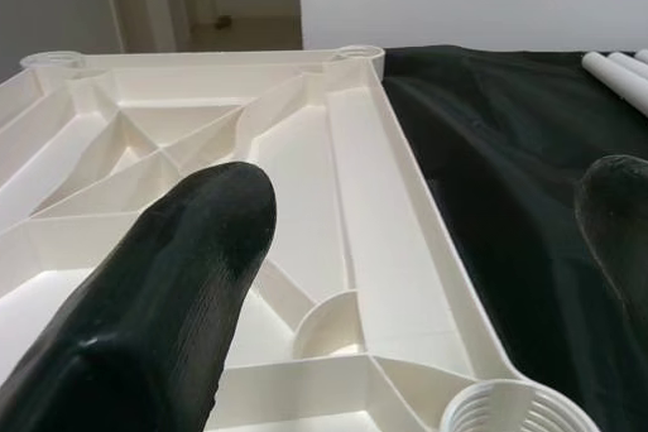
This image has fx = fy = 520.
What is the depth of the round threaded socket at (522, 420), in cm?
18.5
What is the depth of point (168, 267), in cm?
6.4
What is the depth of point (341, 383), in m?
0.196
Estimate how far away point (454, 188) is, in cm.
36.7
